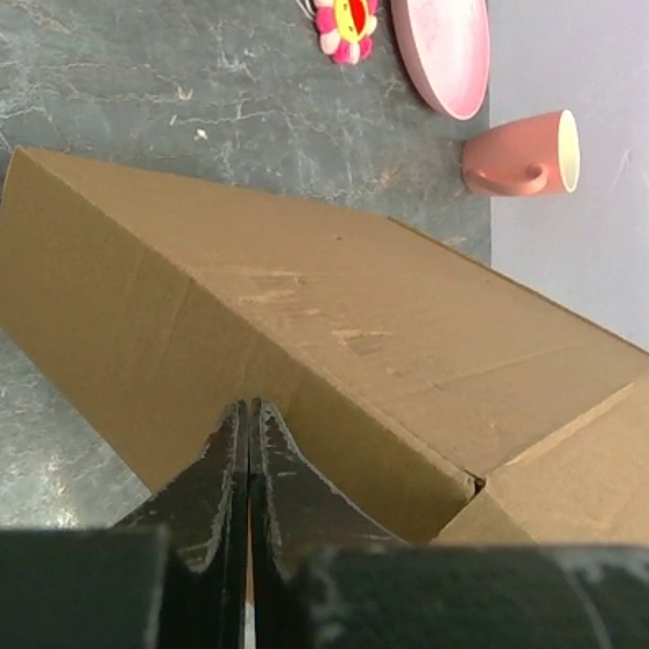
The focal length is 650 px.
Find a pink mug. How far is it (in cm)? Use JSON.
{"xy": [528, 156], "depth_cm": 62.9}
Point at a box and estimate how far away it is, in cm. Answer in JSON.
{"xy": [469, 409], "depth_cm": 15.7}
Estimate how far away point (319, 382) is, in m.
0.143
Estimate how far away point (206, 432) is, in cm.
16.7
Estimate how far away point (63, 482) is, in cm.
30.1
